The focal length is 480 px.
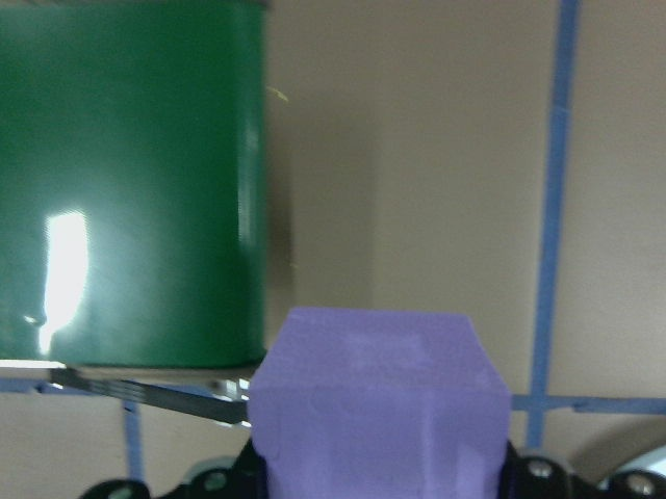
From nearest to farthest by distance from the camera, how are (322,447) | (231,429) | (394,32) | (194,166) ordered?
(322,447) → (194,166) → (394,32) → (231,429)

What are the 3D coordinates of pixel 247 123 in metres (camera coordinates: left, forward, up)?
(0.036, 0.194, 0.051)

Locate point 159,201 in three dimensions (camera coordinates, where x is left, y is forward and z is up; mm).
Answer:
(74, 201, 20)

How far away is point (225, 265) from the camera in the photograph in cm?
20.4

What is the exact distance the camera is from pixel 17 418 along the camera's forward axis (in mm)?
303

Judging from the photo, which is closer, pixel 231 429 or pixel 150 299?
pixel 150 299

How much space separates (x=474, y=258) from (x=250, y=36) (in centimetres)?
15.9

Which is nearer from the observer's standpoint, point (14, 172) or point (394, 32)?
point (14, 172)

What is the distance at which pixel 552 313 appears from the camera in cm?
26.6

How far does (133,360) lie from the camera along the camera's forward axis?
21.3 cm

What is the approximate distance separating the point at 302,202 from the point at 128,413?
171 mm

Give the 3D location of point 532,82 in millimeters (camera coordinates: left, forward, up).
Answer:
(-99, 245, 85)

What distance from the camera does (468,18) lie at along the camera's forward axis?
24.1 cm

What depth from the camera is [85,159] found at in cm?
19.9

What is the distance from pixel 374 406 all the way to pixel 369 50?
0.191 metres

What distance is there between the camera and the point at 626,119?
0.245 metres

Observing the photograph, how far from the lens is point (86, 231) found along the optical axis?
20.5 centimetres

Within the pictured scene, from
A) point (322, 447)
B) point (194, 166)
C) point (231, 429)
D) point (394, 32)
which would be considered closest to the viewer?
point (322, 447)

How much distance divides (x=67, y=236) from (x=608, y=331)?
0.277 meters

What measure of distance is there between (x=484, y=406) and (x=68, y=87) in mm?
195

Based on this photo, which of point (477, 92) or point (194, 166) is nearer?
point (194, 166)

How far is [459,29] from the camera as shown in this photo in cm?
24.2

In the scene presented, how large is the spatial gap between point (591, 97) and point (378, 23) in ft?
0.377
